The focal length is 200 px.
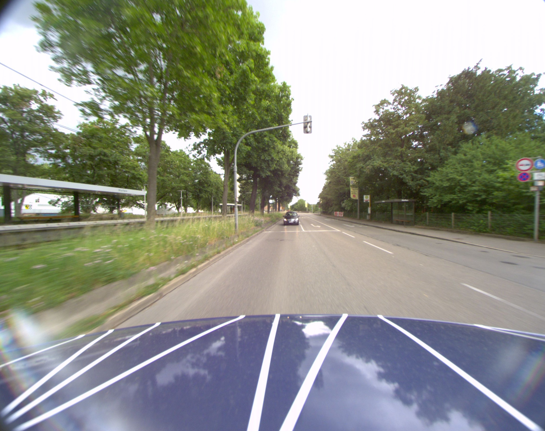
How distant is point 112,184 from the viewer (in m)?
25.6

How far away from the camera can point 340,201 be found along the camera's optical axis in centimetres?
4596

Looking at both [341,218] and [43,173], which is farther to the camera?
[341,218]

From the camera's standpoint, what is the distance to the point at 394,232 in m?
15.2

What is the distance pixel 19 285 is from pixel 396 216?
943 inches

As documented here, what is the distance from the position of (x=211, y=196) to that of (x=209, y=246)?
137 ft

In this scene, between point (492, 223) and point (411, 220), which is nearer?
point (492, 223)

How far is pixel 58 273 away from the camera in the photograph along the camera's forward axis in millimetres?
3460

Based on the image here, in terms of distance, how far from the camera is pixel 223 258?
717 cm

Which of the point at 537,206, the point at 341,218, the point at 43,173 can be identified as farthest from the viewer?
the point at 341,218

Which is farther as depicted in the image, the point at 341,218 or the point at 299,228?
the point at 341,218

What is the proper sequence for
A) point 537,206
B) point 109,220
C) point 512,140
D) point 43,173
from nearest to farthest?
point 537,206 → point 512,140 → point 43,173 → point 109,220

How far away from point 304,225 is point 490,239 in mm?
14177

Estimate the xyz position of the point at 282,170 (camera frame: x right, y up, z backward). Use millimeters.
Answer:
(1094, 4864, -21586)

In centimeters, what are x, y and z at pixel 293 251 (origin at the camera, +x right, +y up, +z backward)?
(90, -147, -825)

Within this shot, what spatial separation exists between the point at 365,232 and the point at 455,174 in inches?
269

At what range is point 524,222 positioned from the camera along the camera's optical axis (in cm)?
899

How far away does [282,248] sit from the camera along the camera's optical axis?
907 centimetres

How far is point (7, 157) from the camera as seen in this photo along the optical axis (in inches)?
573

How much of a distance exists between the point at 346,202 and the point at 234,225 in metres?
31.0

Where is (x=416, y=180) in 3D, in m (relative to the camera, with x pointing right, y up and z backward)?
(11.98, 2.90, -16.13)

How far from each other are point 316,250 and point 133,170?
81.2ft

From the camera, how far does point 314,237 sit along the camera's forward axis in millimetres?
12054
